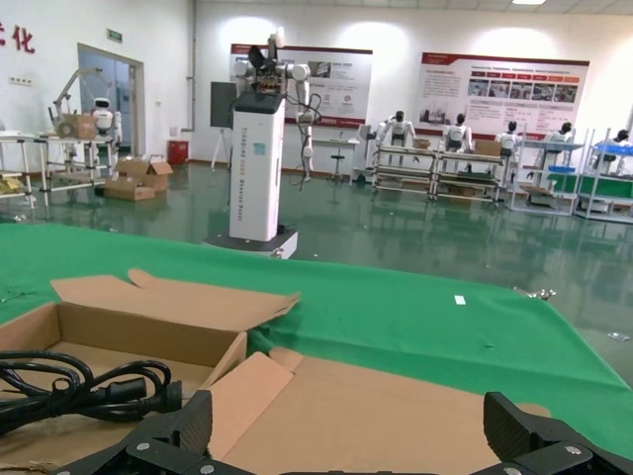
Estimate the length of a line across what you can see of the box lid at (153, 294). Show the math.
Real span ≈ 32.1 cm
Opposite edges: (54, 280), (281, 314)
Span in pixels = sqrt((281 - 54)^2 + (314 - 280)^2) = 230 px
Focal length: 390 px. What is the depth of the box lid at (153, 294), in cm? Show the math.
Depth = focal length * real span / span in pixels = 390 * 32.1 / 230 = 54.4 cm
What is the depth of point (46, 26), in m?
4.720
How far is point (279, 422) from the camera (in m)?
0.356
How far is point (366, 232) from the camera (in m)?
4.102
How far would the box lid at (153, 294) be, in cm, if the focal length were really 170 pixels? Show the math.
Depth = focal length * real span / span in pixels = 170 * 32.1 / 230 = 23.7 cm
